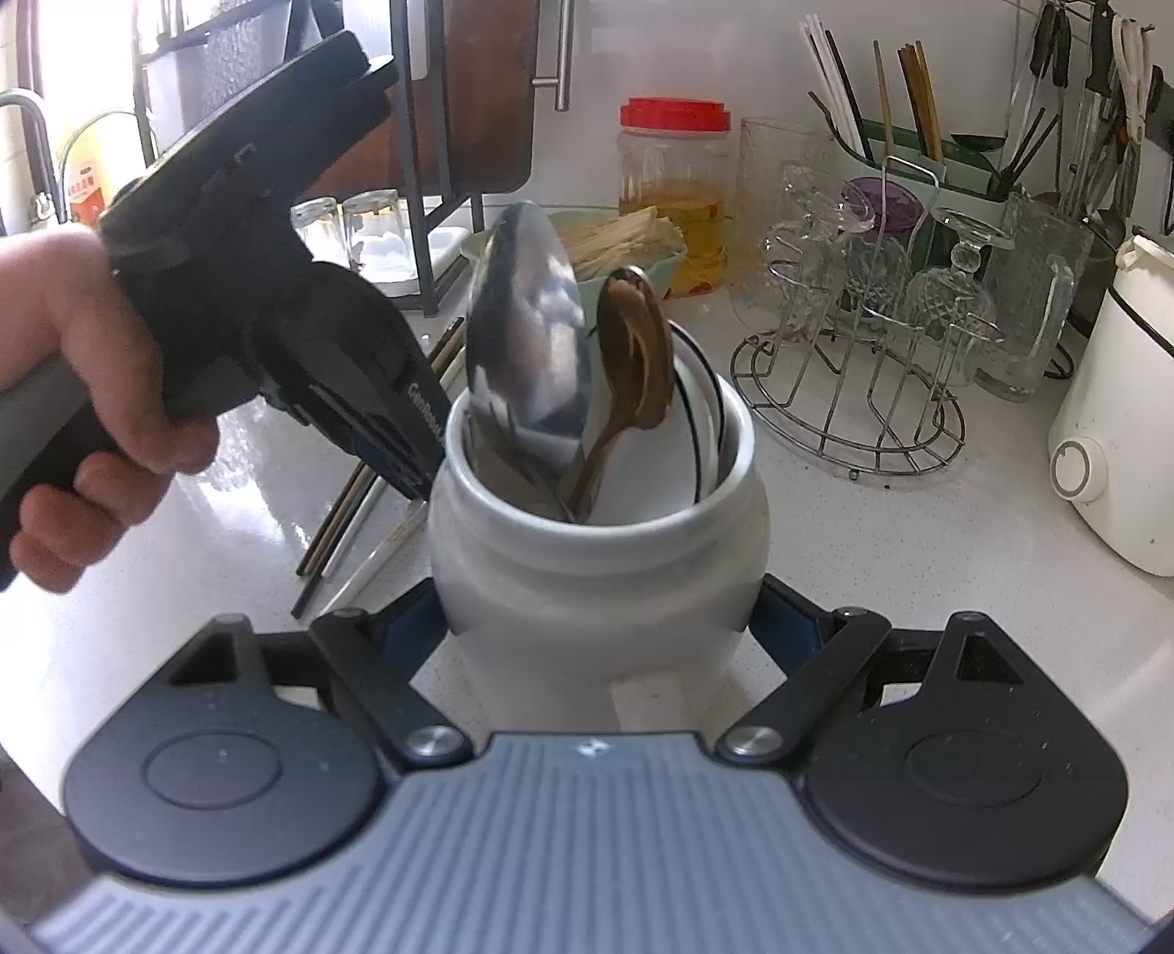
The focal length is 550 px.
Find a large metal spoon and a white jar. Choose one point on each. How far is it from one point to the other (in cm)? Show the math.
Large metal spoon: at (527, 329), depth ≈ 9.1 cm
White jar: at (577, 627), depth ≈ 8.8 cm
Difference in the image plane ≈ 5.1 cm
Depth difference = 9.1 - 8.8 = 0.3 cm
Distance = sqrt(difference in the image plane^2 + depth difference^2) = sqrt(5.1^2 + 0.3^2) = 5.1 cm
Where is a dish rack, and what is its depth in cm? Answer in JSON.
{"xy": [845, 392], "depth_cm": 34.3}
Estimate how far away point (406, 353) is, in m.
0.147
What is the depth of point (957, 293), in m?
0.287
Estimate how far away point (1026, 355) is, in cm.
28.7
